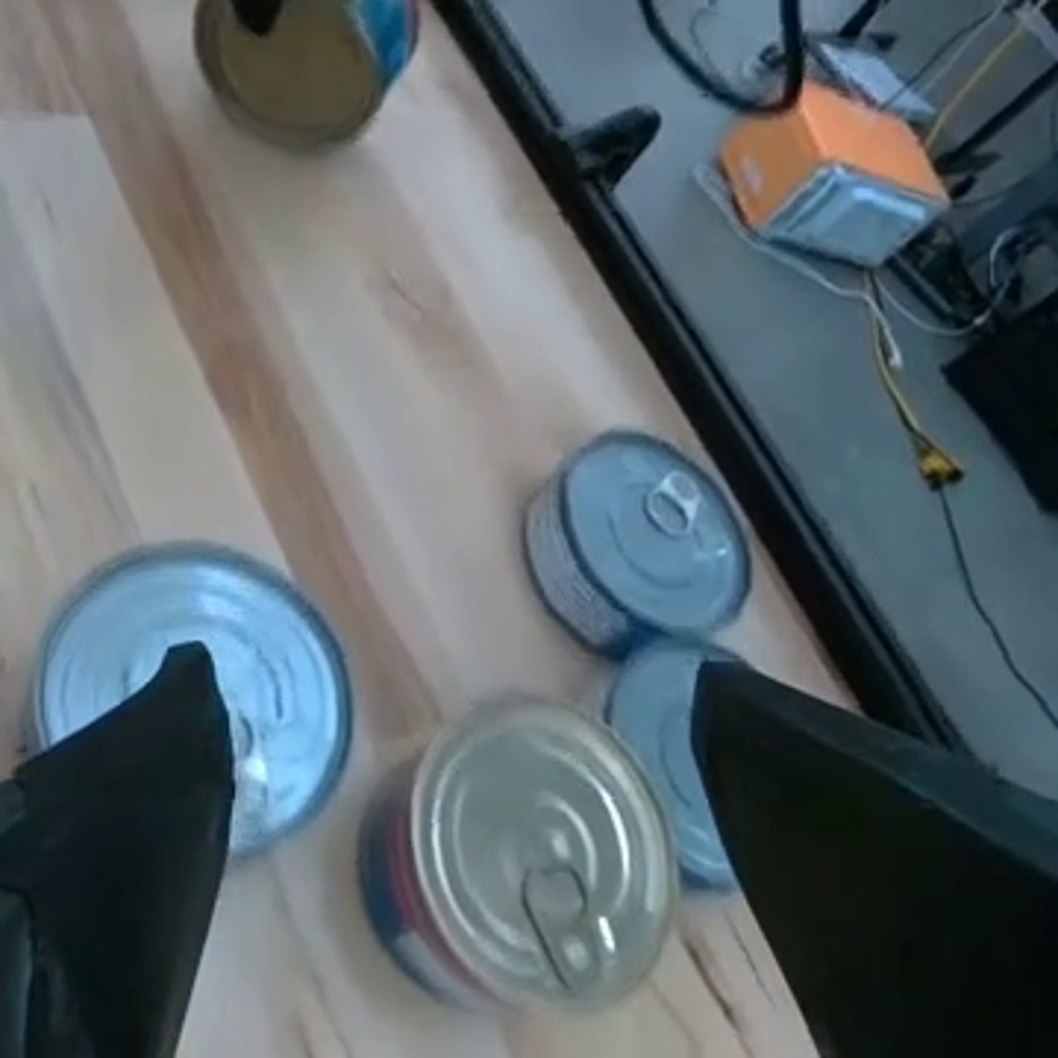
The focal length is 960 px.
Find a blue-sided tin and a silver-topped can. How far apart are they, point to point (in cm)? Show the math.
Blue-sided tin: pixel (304, 72), depth ≈ 38.8 cm
Silver-topped can: pixel (518, 886), depth ≈ 25.4 cm
Gap across the image ≈ 29.1 cm
Depth gap = 38.8 - 25.4 = 13.4 cm
Distance = √(gap across the image² + depth gap²) = √(29.1² + 13.4²) = 32.0 cm
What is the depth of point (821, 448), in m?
2.061
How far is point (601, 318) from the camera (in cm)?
45.9
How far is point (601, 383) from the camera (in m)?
0.435
